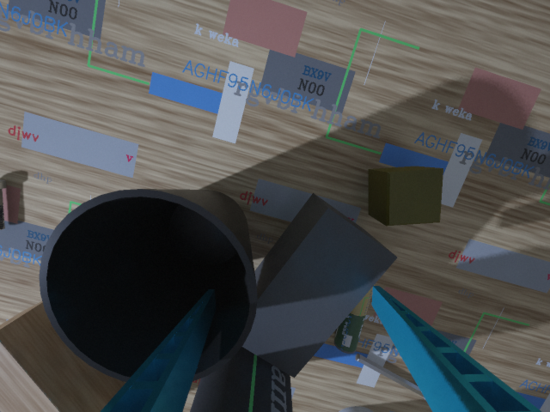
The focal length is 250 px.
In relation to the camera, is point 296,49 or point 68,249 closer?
point 68,249

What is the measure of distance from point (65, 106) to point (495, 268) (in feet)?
1.159

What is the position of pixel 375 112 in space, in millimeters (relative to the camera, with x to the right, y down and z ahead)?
(72, -68, 183)

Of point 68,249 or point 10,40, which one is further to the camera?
point 10,40

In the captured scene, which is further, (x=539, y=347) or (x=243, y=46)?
(x=539, y=347)

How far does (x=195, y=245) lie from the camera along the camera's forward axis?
19.9 centimetres

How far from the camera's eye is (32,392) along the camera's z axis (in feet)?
0.569

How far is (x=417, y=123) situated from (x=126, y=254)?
214 mm

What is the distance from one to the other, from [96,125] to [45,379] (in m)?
0.183

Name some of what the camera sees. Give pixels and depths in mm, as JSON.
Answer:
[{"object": "hex key", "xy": [388, 374], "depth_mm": 221}, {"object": "block", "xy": [312, 284], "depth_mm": 149}, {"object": "cup", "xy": [149, 275], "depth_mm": 164}, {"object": "cube", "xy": [405, 195], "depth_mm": 160}, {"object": "battery", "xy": [352, 326], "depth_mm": 198}]

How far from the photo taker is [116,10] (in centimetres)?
17.0

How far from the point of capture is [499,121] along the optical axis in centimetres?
18.4

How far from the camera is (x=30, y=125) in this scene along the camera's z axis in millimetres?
184

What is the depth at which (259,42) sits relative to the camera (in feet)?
0.570

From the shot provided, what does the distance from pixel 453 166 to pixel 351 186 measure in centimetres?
7.8

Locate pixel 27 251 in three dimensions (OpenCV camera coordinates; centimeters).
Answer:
(-19.8, 3.6, 20.4)

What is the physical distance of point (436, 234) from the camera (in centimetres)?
20.2

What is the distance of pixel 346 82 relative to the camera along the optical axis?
0.587 ft
